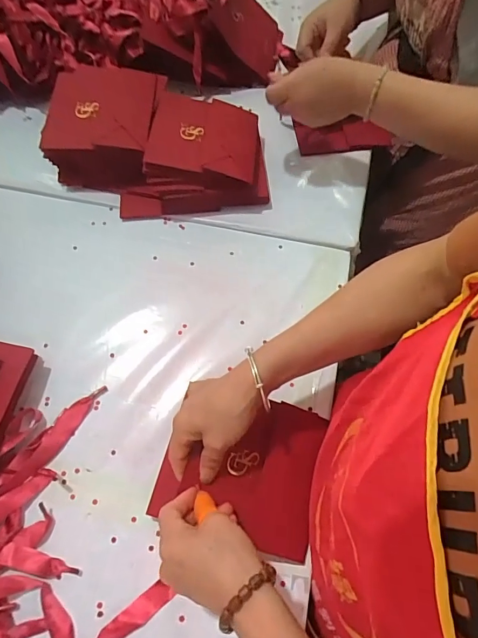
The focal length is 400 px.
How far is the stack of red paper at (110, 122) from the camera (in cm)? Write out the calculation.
Edge pixels: (112, 68), (85, 189)
Actual size ≈ 17.4 cm
Apparent size = √((112 − 85)² + (189 − 68)²) = 124 px
Depth = focal length × actual size ÷ apparent size = 400 × 17.4 ÷ 124 = 56.1 cm
